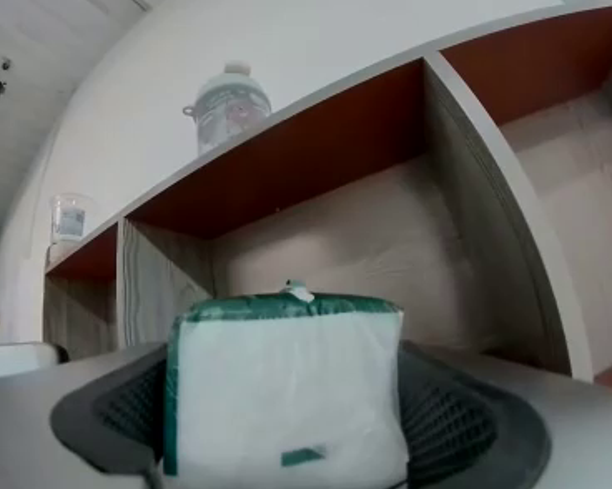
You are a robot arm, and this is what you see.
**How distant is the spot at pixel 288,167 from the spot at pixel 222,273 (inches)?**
It's about 7.1 inches.

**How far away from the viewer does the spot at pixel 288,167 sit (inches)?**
That's 8.7 inches.

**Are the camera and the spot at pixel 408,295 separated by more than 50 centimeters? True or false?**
false

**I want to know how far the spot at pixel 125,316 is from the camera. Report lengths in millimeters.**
The depth is 199 millimeters.

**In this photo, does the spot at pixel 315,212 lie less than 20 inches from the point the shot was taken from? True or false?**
true

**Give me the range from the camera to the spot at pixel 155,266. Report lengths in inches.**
9.7 inches.

